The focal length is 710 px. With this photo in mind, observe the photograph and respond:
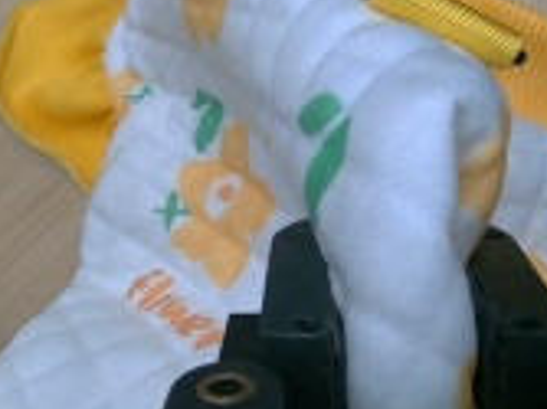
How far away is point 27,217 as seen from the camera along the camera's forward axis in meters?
0.317

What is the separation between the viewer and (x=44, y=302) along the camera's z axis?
304 millimetres

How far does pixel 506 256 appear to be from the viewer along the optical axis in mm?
93

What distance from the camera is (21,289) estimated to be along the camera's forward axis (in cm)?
30.7

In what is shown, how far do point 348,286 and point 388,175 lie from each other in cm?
1.4

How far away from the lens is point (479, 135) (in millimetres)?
84

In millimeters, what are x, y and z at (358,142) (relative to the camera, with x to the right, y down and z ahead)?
(10, -7, 84)

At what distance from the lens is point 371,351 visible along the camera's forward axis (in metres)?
0.081

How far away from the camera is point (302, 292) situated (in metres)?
0.086

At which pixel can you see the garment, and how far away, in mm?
[342,171], 86 mm

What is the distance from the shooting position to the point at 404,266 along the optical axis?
80 millimetres

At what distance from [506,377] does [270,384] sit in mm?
27

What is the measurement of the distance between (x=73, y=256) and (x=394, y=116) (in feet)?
0.818

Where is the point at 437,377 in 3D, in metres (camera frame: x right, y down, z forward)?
(0.019, 0.020, 0.078)
